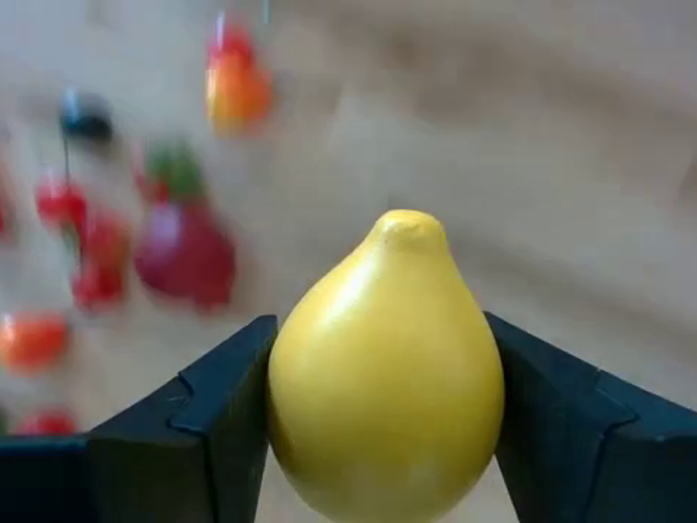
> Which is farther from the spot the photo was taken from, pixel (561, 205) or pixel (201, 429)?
pixel (561, 205)
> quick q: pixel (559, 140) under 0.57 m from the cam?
yep
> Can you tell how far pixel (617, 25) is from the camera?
approximately 0.240 m
